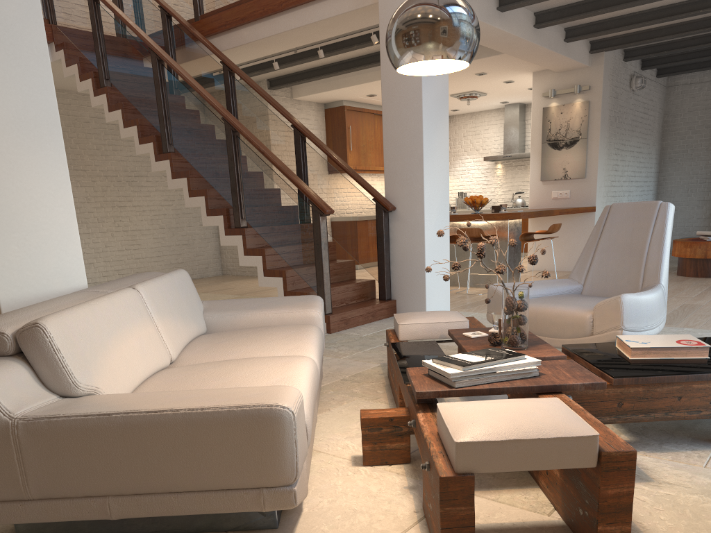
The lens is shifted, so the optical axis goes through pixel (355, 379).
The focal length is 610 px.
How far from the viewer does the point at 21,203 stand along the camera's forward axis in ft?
9.51

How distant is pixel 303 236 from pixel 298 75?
4.97 meters

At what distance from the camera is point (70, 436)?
169 cm

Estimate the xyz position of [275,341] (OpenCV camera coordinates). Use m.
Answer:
(-0.40, -0.19, 2.99)

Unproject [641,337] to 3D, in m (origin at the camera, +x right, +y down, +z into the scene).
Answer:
(1.33, -0.19, 2.81)

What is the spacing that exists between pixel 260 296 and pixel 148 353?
5.48 metres

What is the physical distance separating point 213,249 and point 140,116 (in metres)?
4.34

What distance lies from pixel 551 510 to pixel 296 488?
3.01ft

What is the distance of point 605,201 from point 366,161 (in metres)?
4.16

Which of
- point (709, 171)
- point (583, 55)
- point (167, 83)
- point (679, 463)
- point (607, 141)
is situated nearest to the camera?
point (679, 463)

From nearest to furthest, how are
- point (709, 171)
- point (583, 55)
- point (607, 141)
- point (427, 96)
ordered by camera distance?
1. point (427, 96)
2. point (583, 55)
3. point (607, 141)
4. point (709, 171)

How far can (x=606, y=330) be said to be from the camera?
10.8ft

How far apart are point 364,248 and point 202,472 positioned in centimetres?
460

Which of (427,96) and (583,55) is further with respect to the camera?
(583,55)

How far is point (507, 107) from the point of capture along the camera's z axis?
37.5ft

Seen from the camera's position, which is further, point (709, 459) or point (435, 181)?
point (435, 181)

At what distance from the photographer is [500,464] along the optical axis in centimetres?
169

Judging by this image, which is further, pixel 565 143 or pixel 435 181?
pixel 565 143

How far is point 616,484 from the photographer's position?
5.58ft

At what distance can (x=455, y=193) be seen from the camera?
1286 centimetres

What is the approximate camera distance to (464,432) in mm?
1722

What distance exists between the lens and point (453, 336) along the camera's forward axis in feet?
10.3

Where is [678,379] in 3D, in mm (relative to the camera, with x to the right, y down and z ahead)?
(1293, 3, 2427)
